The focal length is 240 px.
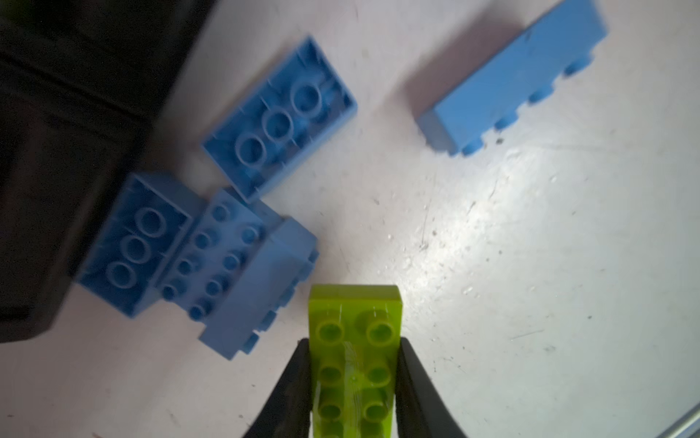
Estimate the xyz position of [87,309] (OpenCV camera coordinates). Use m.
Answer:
(-0.163, 0.055, 0.151)

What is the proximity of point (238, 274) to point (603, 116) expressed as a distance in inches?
7.69

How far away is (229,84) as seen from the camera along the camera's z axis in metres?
0.12

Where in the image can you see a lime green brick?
[355, 308]

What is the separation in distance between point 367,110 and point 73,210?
0.443ft

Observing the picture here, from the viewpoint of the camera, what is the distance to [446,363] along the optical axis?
0.15m

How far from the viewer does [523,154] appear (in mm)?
126

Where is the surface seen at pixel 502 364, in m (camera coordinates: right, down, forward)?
(0.094, 0.087, 0.152)

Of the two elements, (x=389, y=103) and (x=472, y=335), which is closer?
(x=389, y=103)

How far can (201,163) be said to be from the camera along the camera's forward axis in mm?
131

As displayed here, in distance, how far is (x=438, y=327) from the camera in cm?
14.8

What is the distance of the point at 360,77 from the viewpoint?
12.1 cm

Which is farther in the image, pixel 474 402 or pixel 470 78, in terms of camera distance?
pixel 474 402

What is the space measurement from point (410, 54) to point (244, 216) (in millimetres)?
108

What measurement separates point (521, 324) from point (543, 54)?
133mm

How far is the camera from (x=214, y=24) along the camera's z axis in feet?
0.39

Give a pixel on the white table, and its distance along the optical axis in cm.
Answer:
(530, 265), 13.9 cm

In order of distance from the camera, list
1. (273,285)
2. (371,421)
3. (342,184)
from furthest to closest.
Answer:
1. (342,184)
2. (273,285)
3. (371,421)

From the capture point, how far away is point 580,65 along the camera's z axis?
9.4 centimetres
